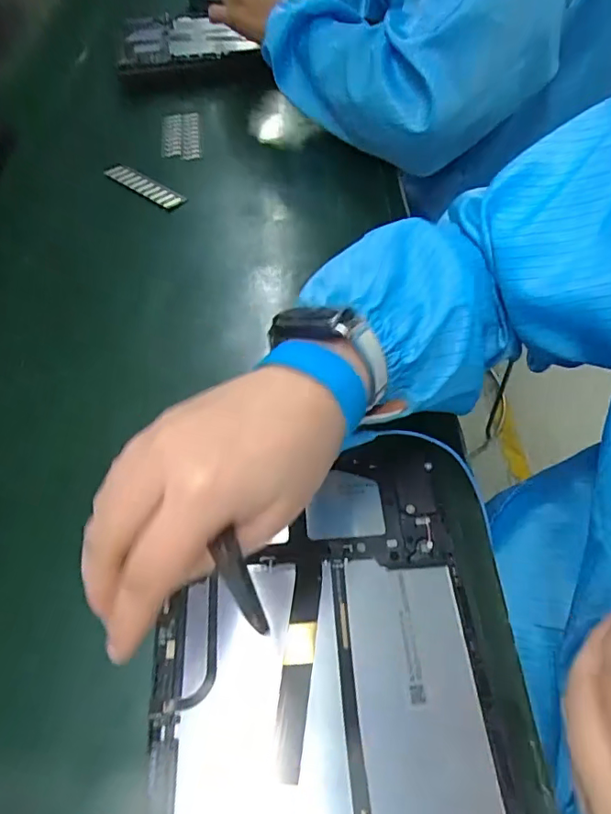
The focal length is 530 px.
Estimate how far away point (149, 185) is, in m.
0.52
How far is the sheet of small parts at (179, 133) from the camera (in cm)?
58.6
